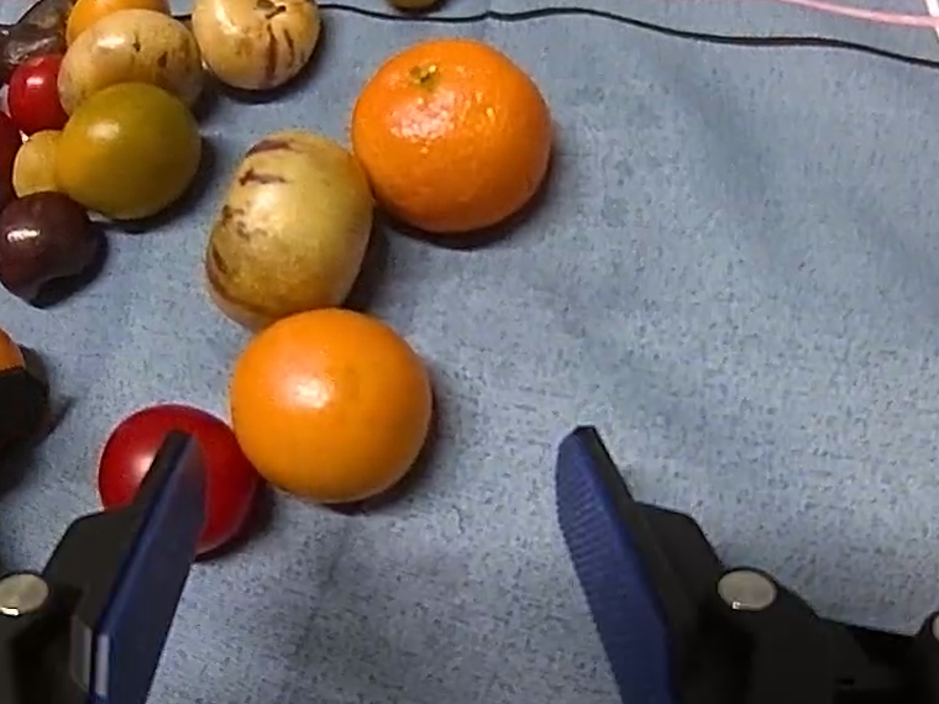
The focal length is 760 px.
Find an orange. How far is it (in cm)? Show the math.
Location: (329, 392)
Endpoints: (235, 369), (424, 440)
Span in the image = sqrt((424 - 235)**2 + (440 - 369)**2) = 202 px
Physical span ~ 3.8 cm
Distance = focal length * physical span / span in the image = 760 * 3.8 / 202 = 14.3 cm
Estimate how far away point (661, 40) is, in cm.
19.9
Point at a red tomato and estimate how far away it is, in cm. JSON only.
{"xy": [232, 486], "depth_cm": 14.2}
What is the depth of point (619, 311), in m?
0.16
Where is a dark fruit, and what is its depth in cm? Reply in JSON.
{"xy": [47, 241], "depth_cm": 19.6}
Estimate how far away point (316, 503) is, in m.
0.15
